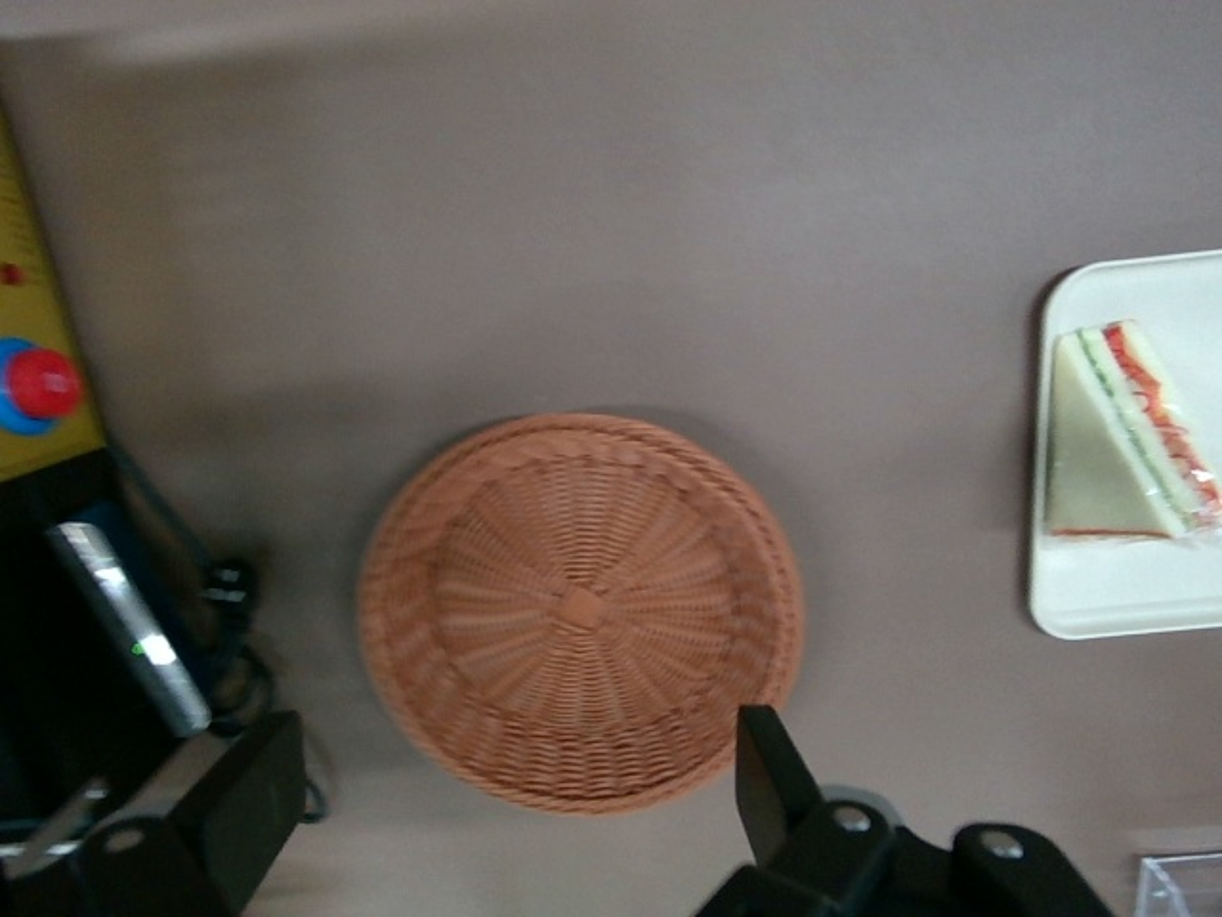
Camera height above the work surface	498 mm
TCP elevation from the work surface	355 mm
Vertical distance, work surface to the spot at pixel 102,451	19 mm
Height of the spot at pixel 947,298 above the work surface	0 mm
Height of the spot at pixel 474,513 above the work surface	17 mm
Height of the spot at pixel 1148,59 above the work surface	0 mm
